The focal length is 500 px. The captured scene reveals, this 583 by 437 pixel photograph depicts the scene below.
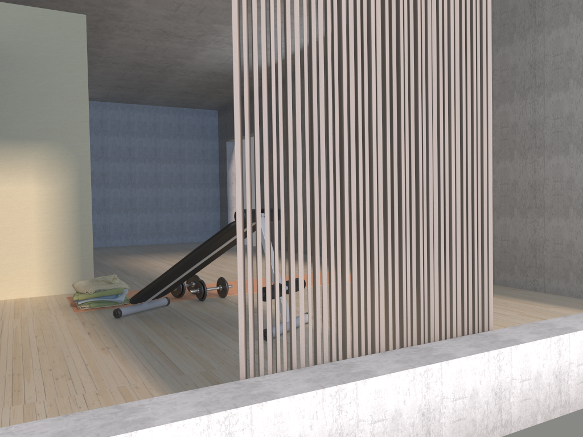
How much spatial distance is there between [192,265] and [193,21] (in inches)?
127

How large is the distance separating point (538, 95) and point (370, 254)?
316 cm

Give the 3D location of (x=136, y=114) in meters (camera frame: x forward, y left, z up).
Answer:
(9.91, 3.03, 2.05)

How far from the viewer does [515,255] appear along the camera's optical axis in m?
4.40

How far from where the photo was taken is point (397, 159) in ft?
5.85

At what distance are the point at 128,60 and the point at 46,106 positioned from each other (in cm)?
274

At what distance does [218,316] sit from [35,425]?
2.33 metres

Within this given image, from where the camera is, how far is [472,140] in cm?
198

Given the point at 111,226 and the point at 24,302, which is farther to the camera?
the point at 111,226

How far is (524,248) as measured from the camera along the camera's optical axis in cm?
432

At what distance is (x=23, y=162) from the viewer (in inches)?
171

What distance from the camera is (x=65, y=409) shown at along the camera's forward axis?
1.94 m

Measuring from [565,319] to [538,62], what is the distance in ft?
9.07

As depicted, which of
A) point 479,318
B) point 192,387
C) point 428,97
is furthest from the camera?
point 192,387

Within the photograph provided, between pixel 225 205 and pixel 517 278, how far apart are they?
7.00m

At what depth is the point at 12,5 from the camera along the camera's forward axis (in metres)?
4.29

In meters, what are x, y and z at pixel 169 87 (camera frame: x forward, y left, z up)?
(8.51, 2.06, 2.21)

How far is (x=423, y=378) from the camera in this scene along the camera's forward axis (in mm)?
1584

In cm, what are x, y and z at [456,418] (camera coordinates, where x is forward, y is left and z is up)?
(166, -54, -66)

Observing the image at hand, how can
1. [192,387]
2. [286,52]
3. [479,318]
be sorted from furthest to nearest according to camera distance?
[192,387], [479,318], [286,52]

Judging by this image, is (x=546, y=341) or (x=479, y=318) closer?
(x=546, y=341)

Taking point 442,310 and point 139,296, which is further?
point 139,296

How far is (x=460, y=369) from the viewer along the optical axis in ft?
5.45
